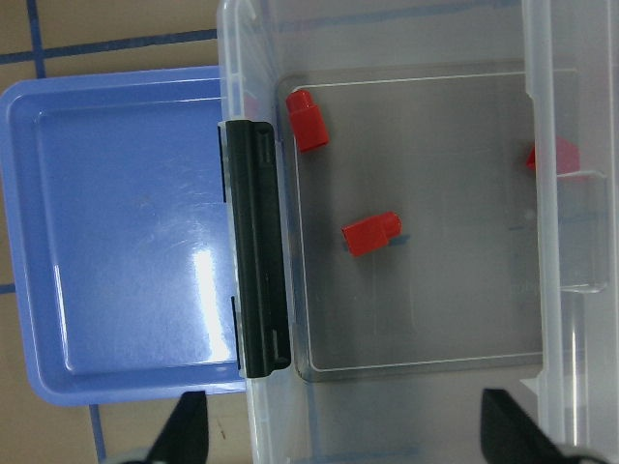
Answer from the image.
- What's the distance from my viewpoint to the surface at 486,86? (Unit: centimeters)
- 47.3 cm
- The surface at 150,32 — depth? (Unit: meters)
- 0.467 m
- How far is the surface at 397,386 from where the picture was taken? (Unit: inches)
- 19.5 in
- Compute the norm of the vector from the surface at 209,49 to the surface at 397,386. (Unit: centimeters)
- 41.5 cm
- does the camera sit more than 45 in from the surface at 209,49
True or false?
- false
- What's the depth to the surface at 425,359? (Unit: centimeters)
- 49.2 cm
